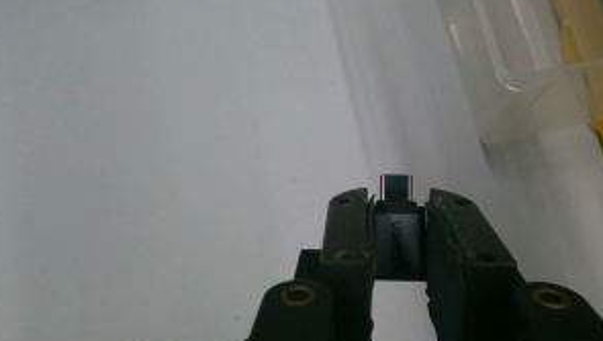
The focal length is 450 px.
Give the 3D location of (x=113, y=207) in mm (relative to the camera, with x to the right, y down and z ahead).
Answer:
(-94, 19, 237)

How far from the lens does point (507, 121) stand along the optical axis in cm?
18.9

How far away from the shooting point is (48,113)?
25.2cm

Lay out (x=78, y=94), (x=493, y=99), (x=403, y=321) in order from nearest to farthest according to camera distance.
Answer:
(x=493, y=99)
(x=403, y=321)
(x=78, y=94)

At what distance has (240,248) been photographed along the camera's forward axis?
0.23 meters

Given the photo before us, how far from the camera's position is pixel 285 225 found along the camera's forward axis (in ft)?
0.75

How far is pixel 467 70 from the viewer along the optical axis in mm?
221

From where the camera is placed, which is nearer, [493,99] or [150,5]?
[493,99]

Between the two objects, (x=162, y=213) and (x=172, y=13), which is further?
(x=172, y=13)

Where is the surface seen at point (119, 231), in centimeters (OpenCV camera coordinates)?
(-9.0, 3.1, 23.3)

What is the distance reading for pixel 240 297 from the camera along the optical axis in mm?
221

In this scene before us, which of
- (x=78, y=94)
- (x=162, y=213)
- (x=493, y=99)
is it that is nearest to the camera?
(x=493, y=99)

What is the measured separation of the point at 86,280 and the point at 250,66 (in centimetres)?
13.8

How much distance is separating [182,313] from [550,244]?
190 millimetres

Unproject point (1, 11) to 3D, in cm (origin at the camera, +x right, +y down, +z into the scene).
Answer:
(-16.5, -8.8, 27.0)

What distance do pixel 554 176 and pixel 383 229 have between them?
0.589 ft

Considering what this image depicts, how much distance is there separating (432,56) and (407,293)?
132mm

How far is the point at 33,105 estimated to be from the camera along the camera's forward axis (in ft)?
0.83

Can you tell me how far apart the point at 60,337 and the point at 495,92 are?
231mm

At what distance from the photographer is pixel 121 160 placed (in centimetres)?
24.3

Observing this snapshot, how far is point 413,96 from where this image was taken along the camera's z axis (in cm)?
24.2

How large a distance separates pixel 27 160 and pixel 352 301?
0.753 feet
